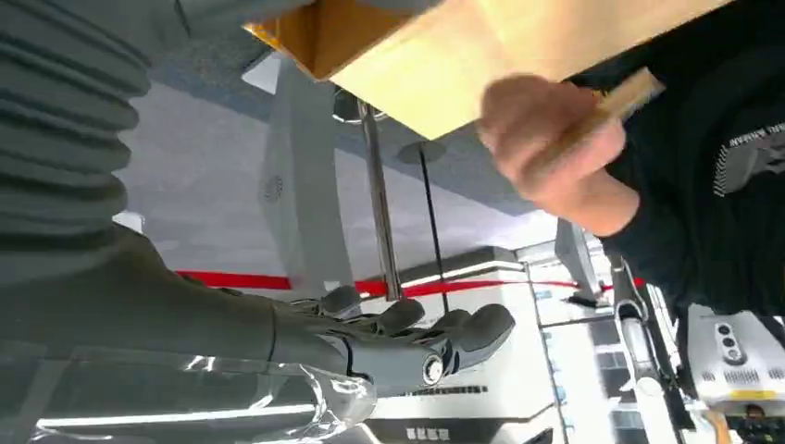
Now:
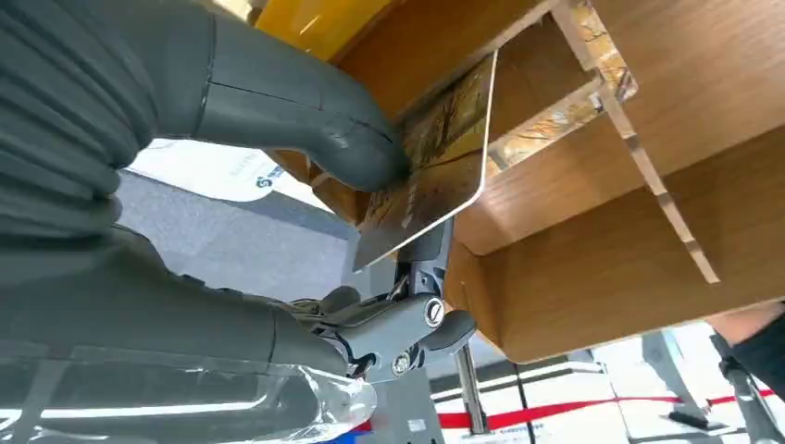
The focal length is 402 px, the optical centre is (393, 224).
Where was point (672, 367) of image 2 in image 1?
[576, 258]
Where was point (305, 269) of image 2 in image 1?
[234, 157]
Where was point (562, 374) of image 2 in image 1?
[487, 271]
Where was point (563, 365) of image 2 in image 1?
[490, 264]
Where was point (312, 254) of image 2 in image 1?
[241, 140]
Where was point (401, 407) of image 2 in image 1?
[318, 270]
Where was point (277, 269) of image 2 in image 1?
[204, 155]
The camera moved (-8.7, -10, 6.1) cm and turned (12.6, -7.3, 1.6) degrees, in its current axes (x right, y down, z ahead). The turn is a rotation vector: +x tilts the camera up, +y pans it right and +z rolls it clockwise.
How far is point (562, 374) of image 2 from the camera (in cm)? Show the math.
Match in image 1: (487, 271)
Lens distortion: small
With the camera's turn undone = (487, 271) rotated by (-12.6, 7.3, -1.6) degrees = (553, 365)
Shift in x = 553 - 562 = -9 px, too small to triangulate
Depth: about 443.7 cm
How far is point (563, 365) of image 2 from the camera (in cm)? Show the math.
Match in image 1: (490, 264)
Lens distortion: small
With the camera's turn undone = (490, 264) rotated by (-12.6, 7.3, -1.6) degrees = (555, 357)
Shift in x = 555 - 563 = -8 px, too small to triangulate
Depth: about 448.4 cm
